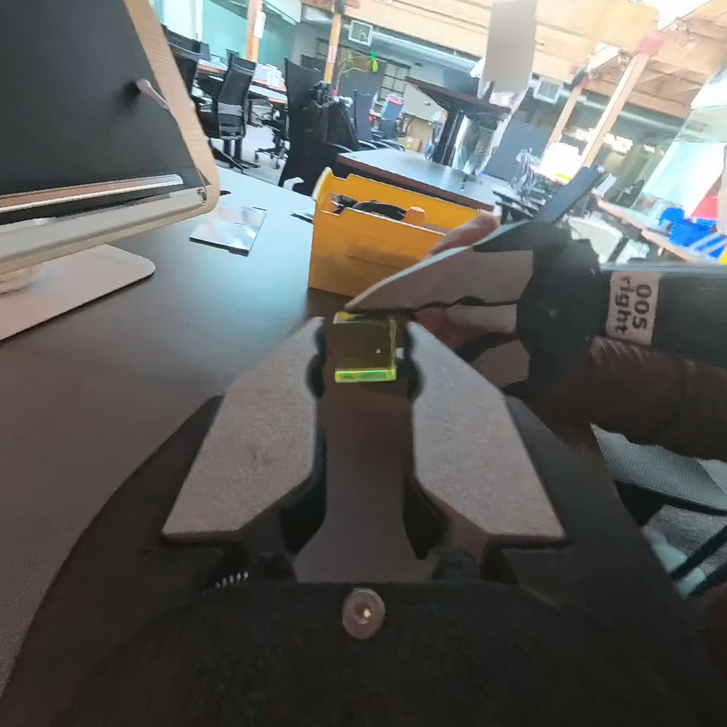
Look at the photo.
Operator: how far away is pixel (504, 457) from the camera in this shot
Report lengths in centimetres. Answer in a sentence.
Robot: Pixel (504, 457) appears at a camera distance of 7.8 centimetres.
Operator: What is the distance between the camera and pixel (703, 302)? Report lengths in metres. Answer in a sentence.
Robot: The depth of pixel (703, 302) is 0.163 metres.
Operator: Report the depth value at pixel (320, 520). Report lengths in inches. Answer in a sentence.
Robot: The distance from the camera to pixel (320, 520) is 3.1 inches.
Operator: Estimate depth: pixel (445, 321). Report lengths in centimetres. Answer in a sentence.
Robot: Pixel (445, 321) has a depth from the camera of 24.0 centimetres.
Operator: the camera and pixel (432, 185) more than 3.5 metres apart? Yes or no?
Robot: no
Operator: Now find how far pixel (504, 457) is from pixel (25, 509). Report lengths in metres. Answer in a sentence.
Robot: A straight line from pixel (25, 509) to pixel (504, 457) would be 0.218 metres long.
